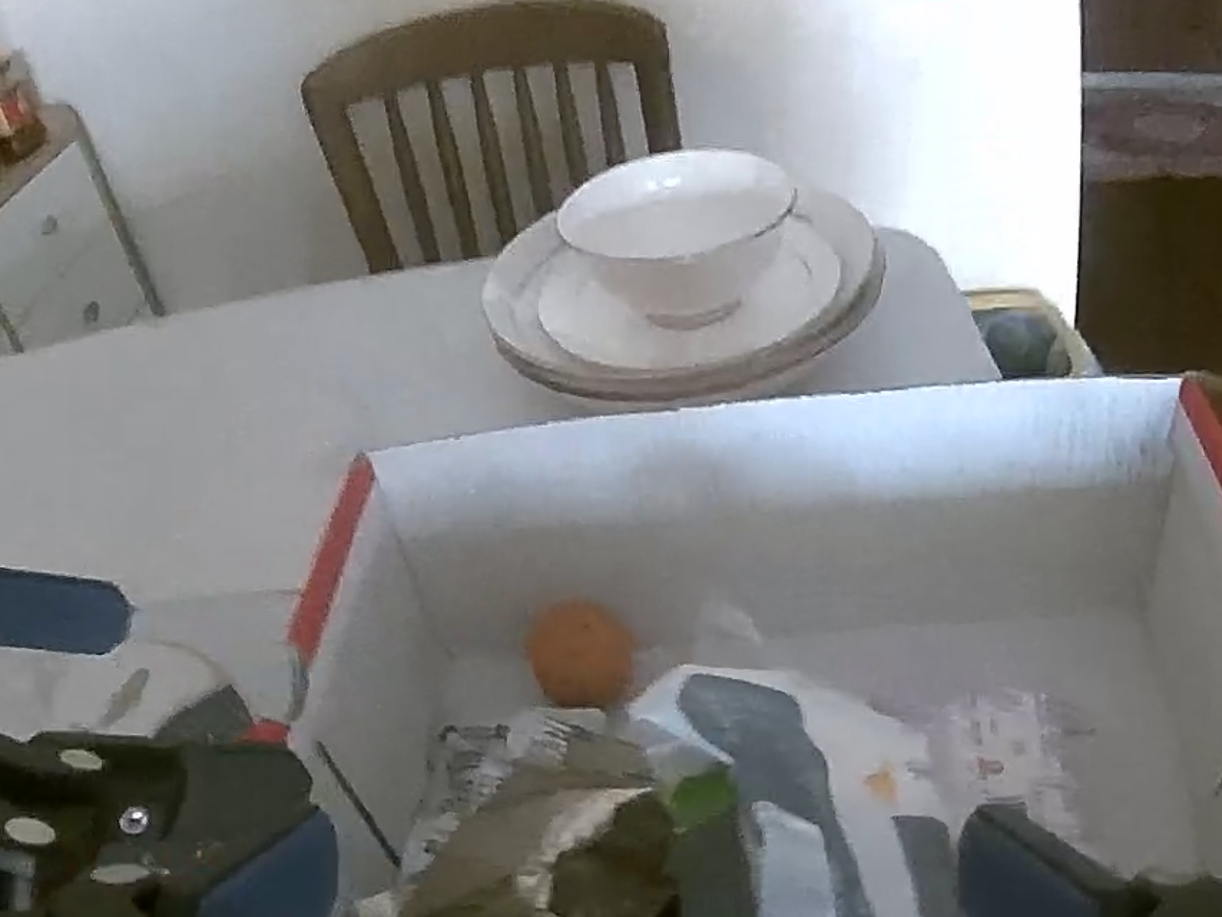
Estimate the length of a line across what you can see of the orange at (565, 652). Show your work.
Real size ≈ 4.0 cm
Edges: (525, 650), (637, 657)
Apparent size = sqrt((637 - 525)^2 + (657 - 650)^2) = 112 px
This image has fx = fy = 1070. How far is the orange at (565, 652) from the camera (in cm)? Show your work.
Distance = focal length * real size / apparent size = 1070 * 4.0 / 112 = 38.2 cm
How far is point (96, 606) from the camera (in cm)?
22.1
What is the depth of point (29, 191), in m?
1.117
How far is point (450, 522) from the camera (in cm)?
37.2
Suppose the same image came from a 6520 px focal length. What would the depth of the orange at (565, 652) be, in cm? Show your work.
Distance = focal length * real size / apparent size = 6520 * 4.0 / 112 = 232.9 cm
